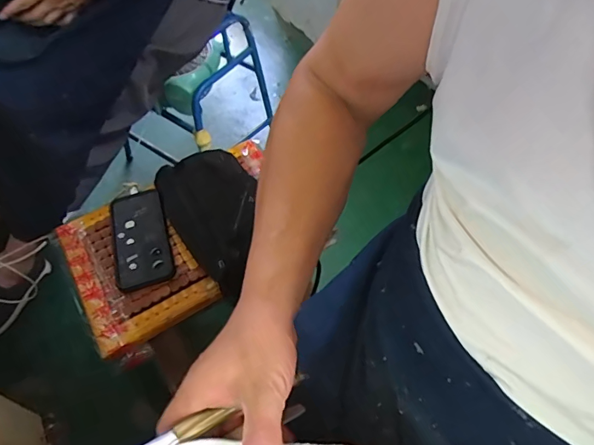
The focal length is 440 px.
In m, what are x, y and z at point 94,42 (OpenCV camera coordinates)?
(-0.387, -0.344, 0.812)

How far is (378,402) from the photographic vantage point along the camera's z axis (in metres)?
0.39

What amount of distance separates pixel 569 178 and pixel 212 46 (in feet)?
3.71

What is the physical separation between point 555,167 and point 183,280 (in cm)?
47.4

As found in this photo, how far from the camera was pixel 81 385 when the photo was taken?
98.6 cm

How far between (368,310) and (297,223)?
126mm

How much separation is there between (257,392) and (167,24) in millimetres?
811

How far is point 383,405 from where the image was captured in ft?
1.29

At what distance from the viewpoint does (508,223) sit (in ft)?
0.85

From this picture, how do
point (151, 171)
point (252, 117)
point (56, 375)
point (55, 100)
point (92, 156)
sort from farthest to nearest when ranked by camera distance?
point (252, 117)
point (151, 171)
point (56, 375)
point (92, 156)
point (55, 100)

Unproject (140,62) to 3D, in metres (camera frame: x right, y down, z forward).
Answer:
(-0.320, -0.328, 0.874)

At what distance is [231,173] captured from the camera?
2.167 ft

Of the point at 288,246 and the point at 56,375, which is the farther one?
the point at 56,375

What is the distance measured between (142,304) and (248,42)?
2.720 ft

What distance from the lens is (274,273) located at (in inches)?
12.59

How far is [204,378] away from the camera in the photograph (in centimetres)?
29.2

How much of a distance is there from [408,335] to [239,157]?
497 millimetres

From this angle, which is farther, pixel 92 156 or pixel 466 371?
pixel 92 156

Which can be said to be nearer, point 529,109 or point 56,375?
point 529,109

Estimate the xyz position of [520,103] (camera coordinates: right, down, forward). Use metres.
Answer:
(0.116, -0.062, 0.233)

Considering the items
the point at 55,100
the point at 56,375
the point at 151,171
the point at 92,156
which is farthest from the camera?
the point at 151,171

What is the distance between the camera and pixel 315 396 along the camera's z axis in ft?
1.26

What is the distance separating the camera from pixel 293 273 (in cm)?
32.3
